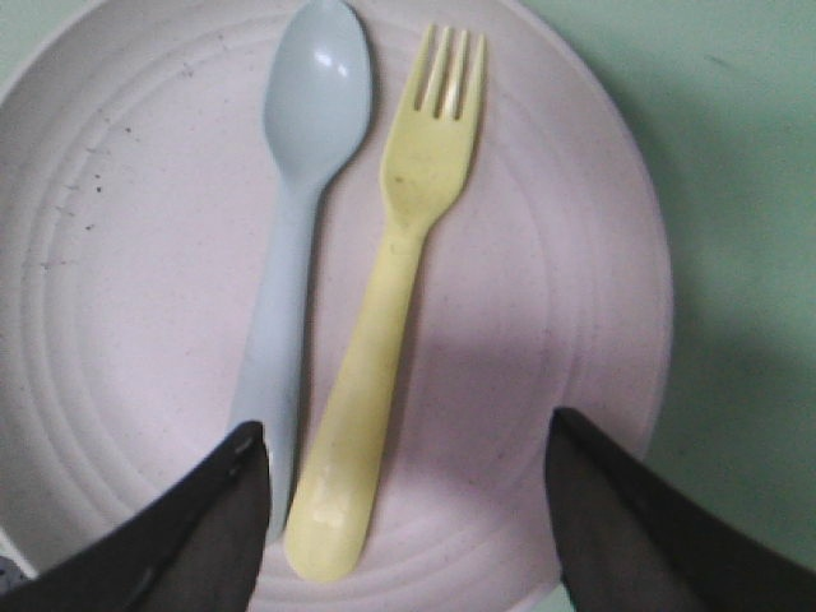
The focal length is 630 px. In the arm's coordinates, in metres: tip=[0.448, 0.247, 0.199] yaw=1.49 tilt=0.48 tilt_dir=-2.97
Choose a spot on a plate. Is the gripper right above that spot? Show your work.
Plate: at (561, 320)
Going straight down, the gripper lands at: (448, 423)
Offset right in the image ≈ 0.033 m
Offset up in the image ≈ 0.029 m
Image right, in the arm's axes = (cos(yaw), sin(yaw)) = (cos(1.49), sin(1.49)) = (0.081, 0.997)
Image up, in the arm's axes = (-sin(yaw), cos(yaw)) = (-0.997, 0.081)
Move = offset right × image right + offset up × image up = 0.033 × (0.081, 0.997) + 0.029 × (-0.997, 0.081) = (-0.026, 0.035) m
Target = tip + move = (0.448, 0.247) + (-0.026, 0.035) = (0.422, 0.282) m
Length of the move = √((-0.026)² + 0.035²) = 0.044 m
Lined up (within 0.02 m)? 0.044 ≥ 0.02, so no
